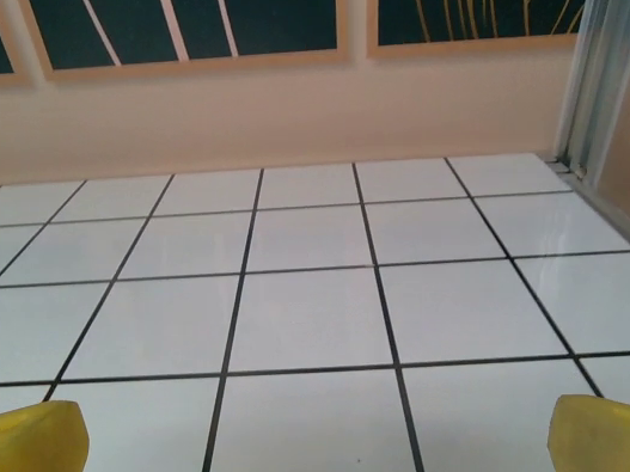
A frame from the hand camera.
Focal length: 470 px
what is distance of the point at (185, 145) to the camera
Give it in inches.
21.8 in.
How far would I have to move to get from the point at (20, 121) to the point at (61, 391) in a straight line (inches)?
15.7 in.
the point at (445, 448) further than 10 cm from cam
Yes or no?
Yes.
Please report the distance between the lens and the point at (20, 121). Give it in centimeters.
53.6 cm.
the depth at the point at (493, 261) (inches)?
13.7 in.
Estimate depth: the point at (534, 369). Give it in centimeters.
25.9 cm.
